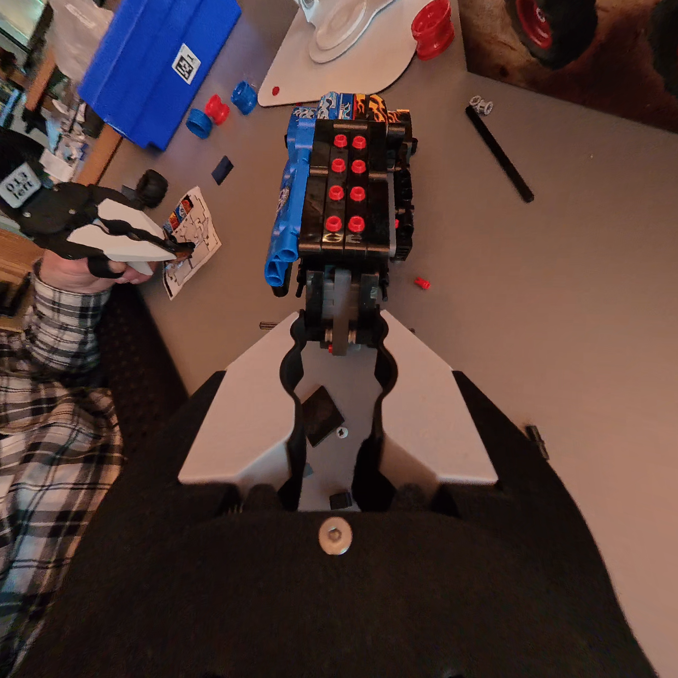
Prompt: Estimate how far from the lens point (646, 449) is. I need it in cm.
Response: Its depth is about 12.3 centimetres.

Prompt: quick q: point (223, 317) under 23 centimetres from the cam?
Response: no

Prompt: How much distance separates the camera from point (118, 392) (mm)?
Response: The camera is 346 millimetres from point (118, 392).

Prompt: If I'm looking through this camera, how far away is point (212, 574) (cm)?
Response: Close to 4.5 centimetres.

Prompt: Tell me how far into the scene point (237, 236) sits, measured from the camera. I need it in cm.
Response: Roughly 32.8 centimetres from the viewpoint.

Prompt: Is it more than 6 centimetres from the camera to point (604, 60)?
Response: yes

